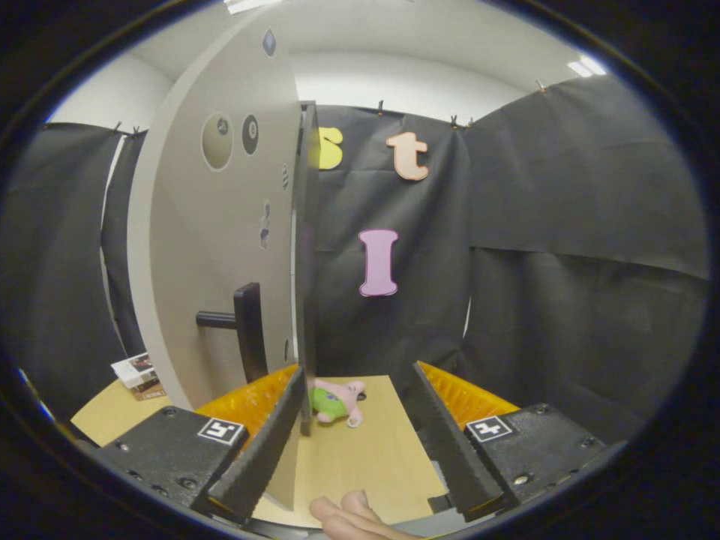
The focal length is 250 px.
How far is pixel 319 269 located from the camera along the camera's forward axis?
40.17 inches

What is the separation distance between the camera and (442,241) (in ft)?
3.500

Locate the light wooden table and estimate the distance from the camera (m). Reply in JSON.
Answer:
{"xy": [373, 457], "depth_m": 0.460}

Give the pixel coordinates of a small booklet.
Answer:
(136,375)

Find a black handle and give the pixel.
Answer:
[247,330]

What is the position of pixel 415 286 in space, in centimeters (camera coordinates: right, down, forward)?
(24.7, 8.5, 107.7)

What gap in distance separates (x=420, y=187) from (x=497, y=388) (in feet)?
3.517

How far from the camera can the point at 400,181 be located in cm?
101.0

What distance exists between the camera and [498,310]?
2.942ft

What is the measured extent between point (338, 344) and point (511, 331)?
0.756 m

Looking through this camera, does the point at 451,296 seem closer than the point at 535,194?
No

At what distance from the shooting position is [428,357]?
113.7 centimetres

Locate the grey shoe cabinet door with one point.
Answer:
(215, 247)

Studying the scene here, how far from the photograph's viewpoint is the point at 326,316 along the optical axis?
1.050 m

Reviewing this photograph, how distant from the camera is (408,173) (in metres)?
1.006

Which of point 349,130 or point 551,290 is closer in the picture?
point 551,290

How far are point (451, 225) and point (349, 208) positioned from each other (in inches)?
18.52

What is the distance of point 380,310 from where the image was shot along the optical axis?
1.075m

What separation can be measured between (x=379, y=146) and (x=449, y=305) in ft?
2.967

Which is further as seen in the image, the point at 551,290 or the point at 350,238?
the point at 350,238

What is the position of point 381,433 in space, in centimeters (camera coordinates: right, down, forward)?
(7.0, 54.8, 57.1)
